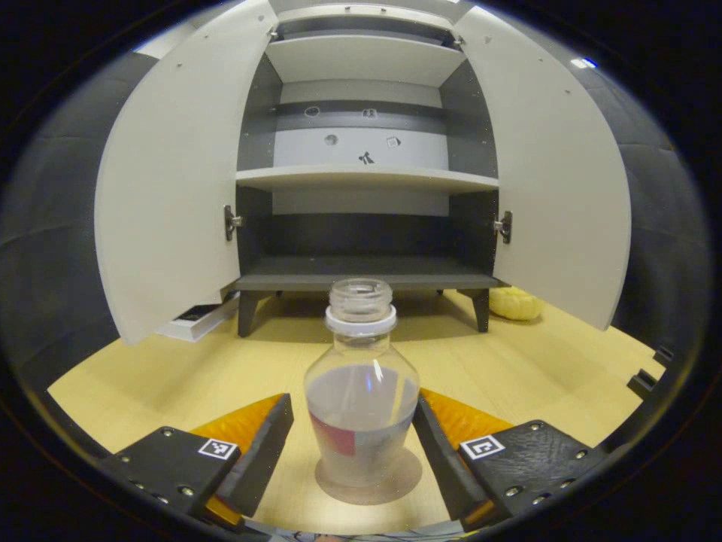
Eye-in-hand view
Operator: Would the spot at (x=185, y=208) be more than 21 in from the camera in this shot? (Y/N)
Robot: N
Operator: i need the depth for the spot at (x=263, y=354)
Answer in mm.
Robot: 354 mm
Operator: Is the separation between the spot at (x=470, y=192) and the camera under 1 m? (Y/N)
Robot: Y
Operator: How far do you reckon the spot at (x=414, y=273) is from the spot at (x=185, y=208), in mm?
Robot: 386 mm
